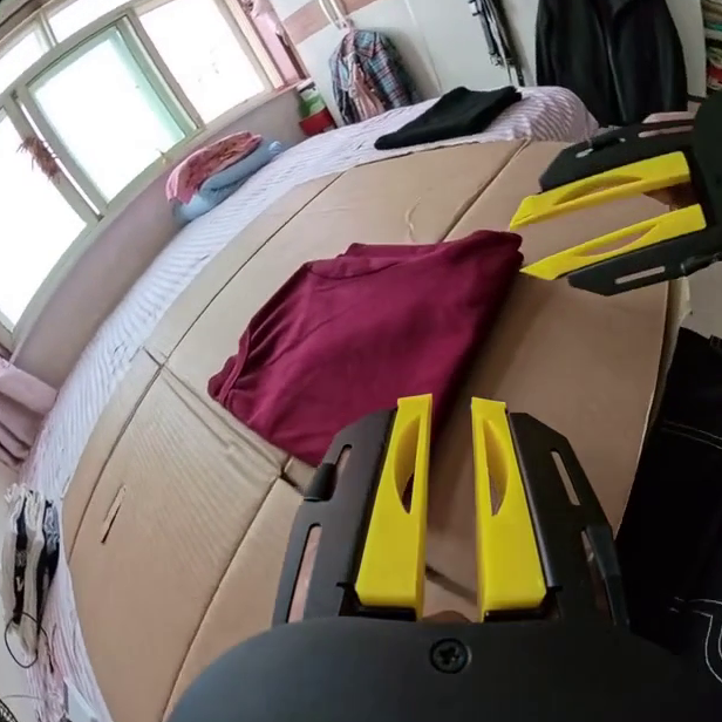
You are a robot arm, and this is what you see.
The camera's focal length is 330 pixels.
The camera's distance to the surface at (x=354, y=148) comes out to 48 inches.
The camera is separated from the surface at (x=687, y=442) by 7 inches.
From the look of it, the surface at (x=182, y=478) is 17 inches from the camera.
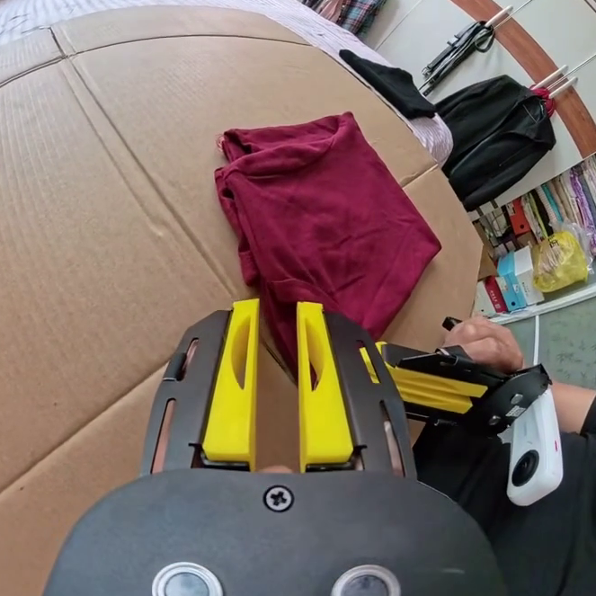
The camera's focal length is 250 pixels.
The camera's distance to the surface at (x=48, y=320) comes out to 5 inches.
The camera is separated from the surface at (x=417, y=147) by 24 inches.
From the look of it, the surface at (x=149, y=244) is 8 inches from the camera.
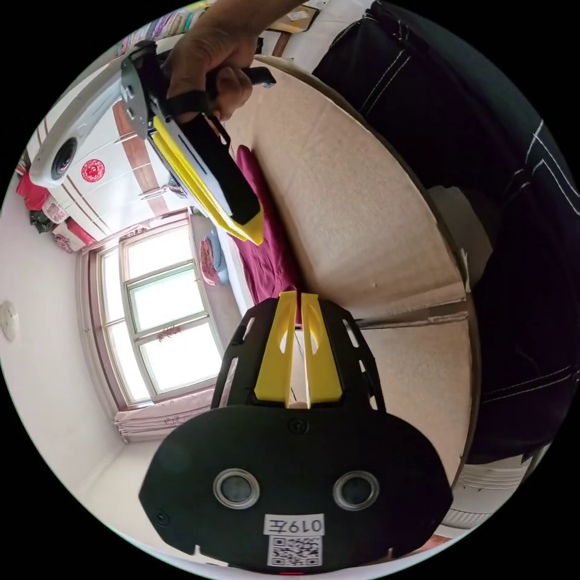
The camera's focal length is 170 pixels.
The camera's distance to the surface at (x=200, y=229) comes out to 106 inches.
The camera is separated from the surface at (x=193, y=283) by 110 inches.
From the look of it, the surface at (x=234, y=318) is 103 inches from the camera.
